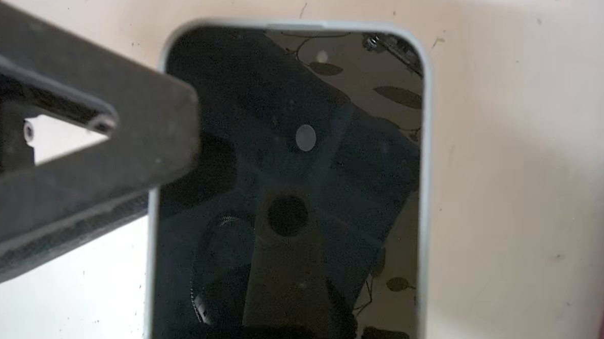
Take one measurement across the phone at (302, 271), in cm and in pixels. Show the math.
Physical span ≈ 7.4 cm
Edges: (149, 267), (425, 276)
Span in the image = sqrt((425 - 149)^2 + (276 - 267)^2) = 276 px
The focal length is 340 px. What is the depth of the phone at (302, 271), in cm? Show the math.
Depth = focal length * physical span / span in the image = 340 * 7.4 / 276 = 9.1 cm
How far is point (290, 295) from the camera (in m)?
0.09
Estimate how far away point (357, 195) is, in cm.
9.3
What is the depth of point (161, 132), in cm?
7.3
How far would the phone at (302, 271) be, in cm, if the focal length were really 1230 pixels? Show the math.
Depth = focal length * physical span / span in the image = 1230 * 7.4 / 276 = 33.0 cm
